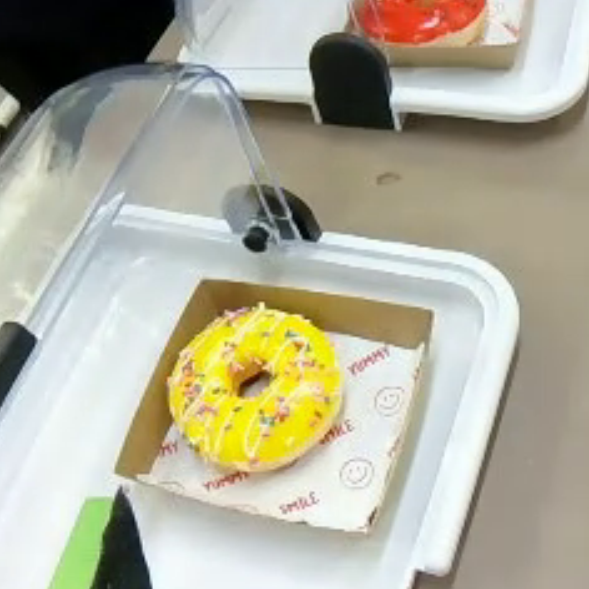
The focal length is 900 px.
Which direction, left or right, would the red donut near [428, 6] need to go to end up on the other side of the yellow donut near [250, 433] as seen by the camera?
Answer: Left
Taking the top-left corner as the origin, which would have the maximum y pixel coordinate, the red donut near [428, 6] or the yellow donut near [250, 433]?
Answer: The yellow donut
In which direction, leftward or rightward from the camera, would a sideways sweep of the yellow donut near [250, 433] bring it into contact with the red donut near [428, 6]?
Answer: Rightward
